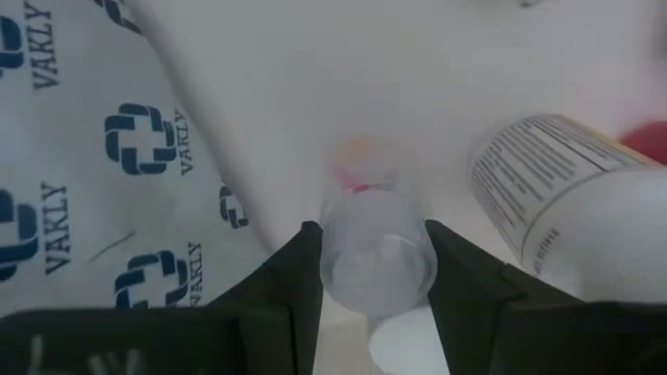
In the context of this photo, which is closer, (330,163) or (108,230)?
(108,230)

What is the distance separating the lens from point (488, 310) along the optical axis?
6.2cm

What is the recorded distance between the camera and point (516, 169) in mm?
120

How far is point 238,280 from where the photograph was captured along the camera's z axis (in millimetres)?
142

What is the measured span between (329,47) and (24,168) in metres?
0.10

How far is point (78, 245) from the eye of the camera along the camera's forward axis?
87mm

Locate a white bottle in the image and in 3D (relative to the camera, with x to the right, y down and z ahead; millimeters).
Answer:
(563, 197), at (67, 3, 98)

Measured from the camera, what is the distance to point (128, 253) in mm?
102

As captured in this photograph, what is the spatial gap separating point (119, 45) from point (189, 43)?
24mm

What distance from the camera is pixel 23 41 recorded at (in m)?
0.09

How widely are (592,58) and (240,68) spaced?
0.13 metres

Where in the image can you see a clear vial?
(375, 252)

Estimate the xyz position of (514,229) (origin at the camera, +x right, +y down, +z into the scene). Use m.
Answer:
(0.060, 0.014, 0.112)

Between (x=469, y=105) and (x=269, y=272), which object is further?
(x=469, y=105)

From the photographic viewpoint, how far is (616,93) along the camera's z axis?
0.13 meters

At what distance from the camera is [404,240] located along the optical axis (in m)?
0.08

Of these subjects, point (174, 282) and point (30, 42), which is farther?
point (174, 282)

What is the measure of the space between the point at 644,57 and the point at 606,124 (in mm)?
26

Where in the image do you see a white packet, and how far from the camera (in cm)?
(114,156), 10.3 cm

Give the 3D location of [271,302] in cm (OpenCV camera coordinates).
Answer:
(-1.1, 2.0, 6.0)
